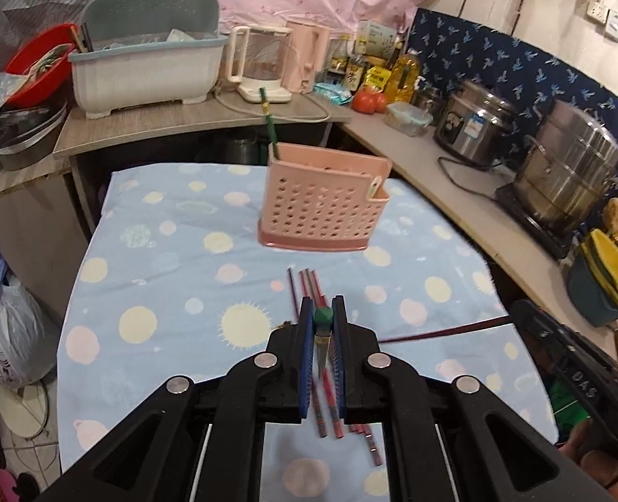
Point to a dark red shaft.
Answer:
(443,332)

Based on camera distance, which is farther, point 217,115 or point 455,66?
point 455,66

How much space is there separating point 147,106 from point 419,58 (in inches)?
47.65

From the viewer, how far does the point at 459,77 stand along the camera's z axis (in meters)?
0.96

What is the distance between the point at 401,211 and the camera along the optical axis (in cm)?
59.6

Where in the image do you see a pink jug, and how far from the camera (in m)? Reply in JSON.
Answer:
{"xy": [308, 53], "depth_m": 0.744}

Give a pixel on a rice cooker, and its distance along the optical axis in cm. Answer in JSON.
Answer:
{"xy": [476, 123], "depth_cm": 72.6}

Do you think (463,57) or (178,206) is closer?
(178,206)

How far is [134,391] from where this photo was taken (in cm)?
24.7

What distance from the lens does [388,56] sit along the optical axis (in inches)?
43.11

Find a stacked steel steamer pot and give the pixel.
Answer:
(570,165)

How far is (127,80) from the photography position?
1.558 ft

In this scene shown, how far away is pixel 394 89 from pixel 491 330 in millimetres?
926

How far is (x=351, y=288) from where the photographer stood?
0.42 m

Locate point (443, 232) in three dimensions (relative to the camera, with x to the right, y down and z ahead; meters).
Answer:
(0.294, -0.038, 0.581)

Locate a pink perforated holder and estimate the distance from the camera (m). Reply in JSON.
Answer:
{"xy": [324, 207], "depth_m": 0.404}

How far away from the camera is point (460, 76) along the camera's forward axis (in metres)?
0.95

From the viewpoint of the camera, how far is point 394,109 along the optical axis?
0.84 metres

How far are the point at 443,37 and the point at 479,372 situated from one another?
51.85 inches

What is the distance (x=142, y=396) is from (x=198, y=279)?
178mm

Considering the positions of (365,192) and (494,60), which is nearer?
(365,192)

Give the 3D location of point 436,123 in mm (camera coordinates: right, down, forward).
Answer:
(525, -525, 1023)

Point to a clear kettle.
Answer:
(261, 62)
